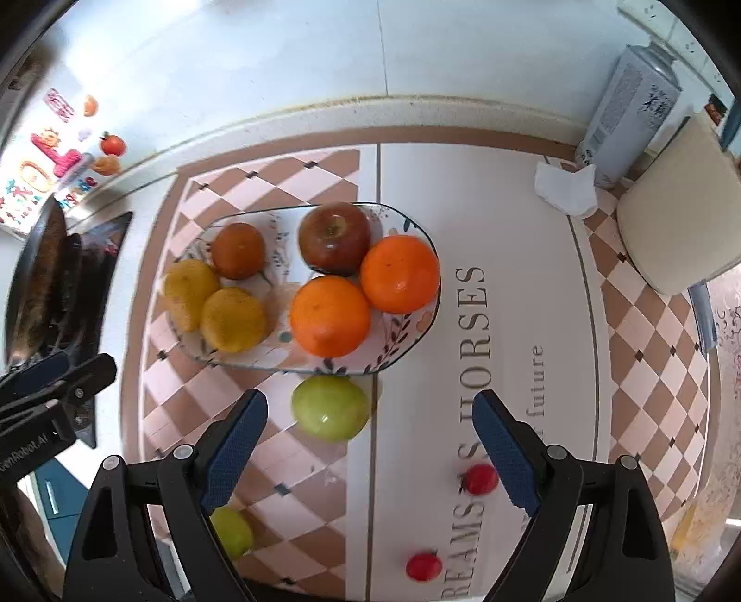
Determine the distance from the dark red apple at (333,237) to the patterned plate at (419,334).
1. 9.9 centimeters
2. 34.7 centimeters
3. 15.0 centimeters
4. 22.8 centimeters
1

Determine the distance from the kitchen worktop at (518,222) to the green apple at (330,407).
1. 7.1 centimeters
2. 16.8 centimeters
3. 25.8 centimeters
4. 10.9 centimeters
3

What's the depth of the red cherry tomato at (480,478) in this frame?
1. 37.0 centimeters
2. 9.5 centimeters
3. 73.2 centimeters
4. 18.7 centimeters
4

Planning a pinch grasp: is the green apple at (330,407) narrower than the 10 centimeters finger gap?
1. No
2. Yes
2

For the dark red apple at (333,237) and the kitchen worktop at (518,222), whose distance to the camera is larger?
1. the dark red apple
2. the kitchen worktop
2

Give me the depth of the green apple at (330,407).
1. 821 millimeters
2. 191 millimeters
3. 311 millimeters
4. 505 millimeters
2

